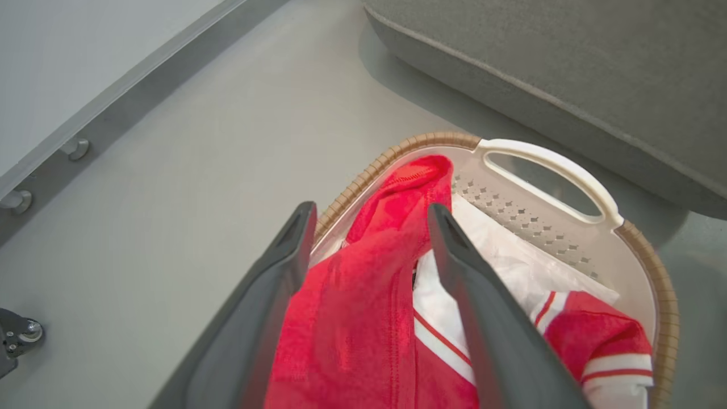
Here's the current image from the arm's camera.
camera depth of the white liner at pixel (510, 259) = 25cm.
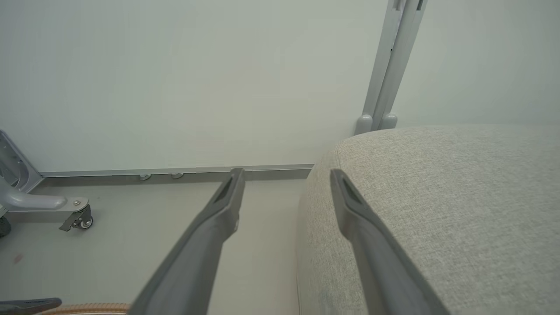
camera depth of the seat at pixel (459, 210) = 16cm.
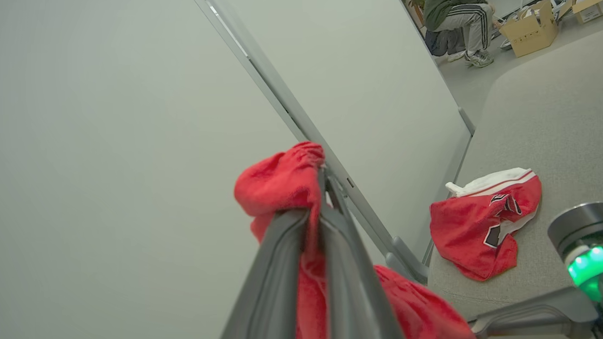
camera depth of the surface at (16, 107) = 37cm.
